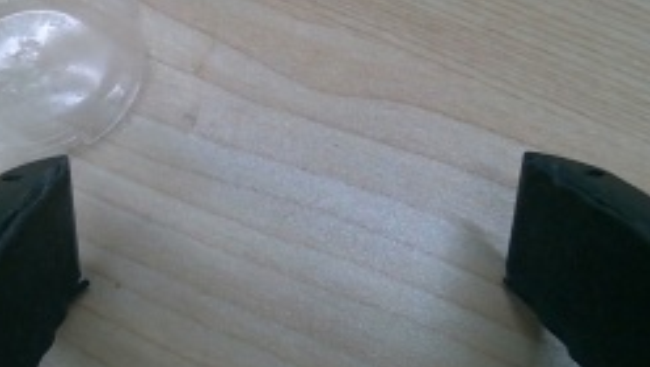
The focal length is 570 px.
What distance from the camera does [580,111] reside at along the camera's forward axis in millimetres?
128

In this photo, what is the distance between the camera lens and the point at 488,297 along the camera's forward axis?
0.107 m

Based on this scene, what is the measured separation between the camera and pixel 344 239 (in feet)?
0.355

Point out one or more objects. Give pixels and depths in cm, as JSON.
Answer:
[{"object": "cup", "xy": [30, 66], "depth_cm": 11.4}]

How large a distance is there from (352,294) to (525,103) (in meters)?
0.057

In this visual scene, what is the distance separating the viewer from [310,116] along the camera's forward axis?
11.9 cm

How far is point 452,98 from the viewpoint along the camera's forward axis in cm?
12.5

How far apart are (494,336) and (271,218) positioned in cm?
4.3

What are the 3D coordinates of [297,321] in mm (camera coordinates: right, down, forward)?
(-5, 24, 101)

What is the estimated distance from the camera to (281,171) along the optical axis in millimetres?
113

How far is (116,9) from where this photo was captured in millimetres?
125

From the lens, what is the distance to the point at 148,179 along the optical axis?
0.108m

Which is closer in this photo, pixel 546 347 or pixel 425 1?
pixel 546 347

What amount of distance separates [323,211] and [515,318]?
3.8 centimetres

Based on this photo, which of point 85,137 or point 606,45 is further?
point 606,45

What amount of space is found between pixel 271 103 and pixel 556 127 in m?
0.059

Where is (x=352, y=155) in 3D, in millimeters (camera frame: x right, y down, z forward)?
(5, -6, 116)
